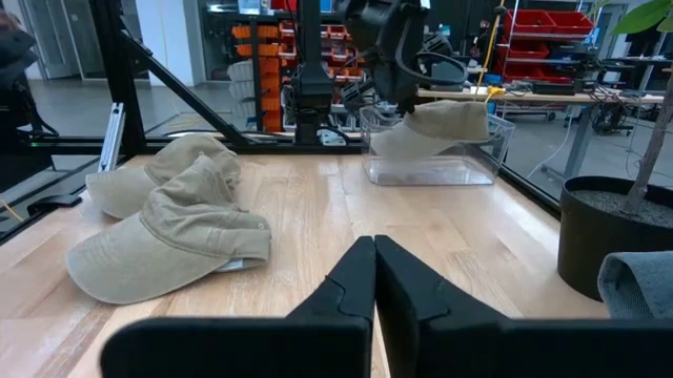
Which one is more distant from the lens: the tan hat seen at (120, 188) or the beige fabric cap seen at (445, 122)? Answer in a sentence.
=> Ranking the tan hat seen at (120, 188) and the beige fabric cap seen at (445, 122) by depth, the farther comes out as the beige fabric cap.
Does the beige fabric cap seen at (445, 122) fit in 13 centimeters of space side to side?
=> Yes.
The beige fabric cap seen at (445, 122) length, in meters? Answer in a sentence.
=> From one end to the other, the beige fabric cap seen at (445, 122) is roughly 0.192 meters.
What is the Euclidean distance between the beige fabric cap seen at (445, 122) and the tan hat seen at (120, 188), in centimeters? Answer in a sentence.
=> The 3D distance between the beige fabric cap seen at (445, 122) and the tan hat seen at (120, 188) comes to 48.8 centimeters.
